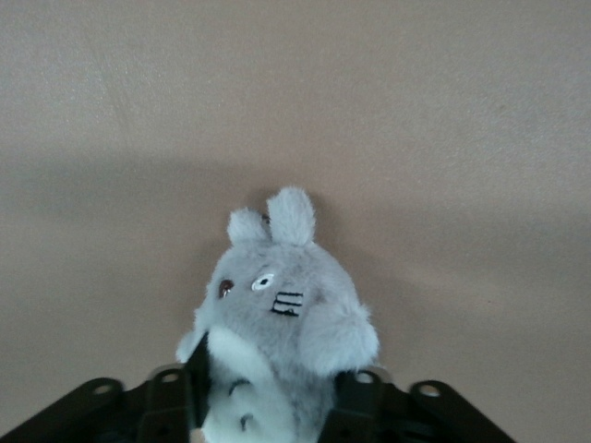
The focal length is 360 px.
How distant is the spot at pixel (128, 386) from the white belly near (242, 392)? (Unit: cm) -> 11.1
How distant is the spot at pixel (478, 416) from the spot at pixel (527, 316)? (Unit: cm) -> 10.1
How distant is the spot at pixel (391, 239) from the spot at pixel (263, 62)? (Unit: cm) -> 10.1
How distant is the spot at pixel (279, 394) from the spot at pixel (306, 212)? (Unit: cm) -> 7.1
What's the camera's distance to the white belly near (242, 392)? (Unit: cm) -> 11.9
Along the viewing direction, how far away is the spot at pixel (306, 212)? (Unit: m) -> 0.151
